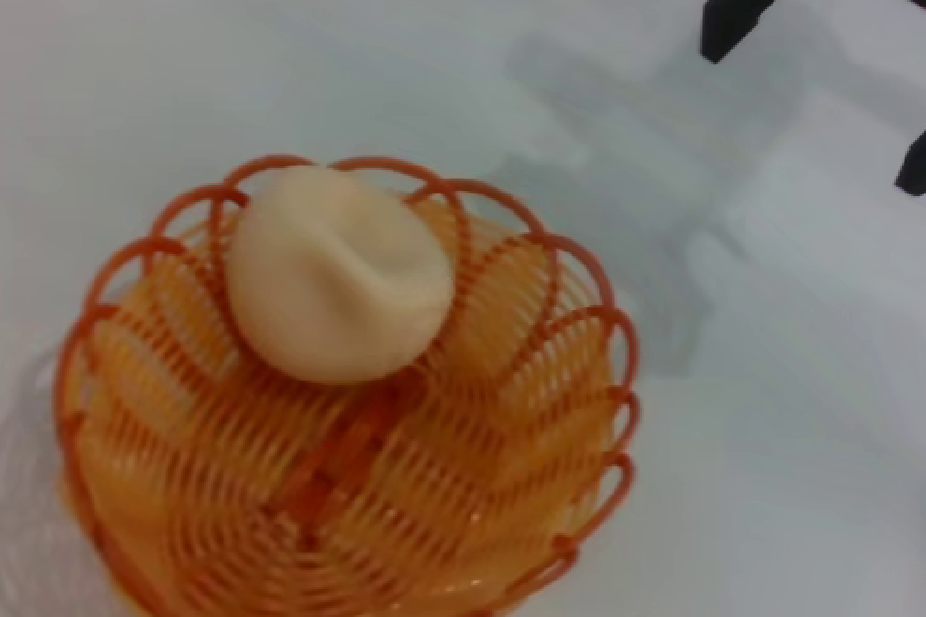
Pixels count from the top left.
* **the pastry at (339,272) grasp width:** 5.8 centimetres
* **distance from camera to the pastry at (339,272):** 27.8 centimetres
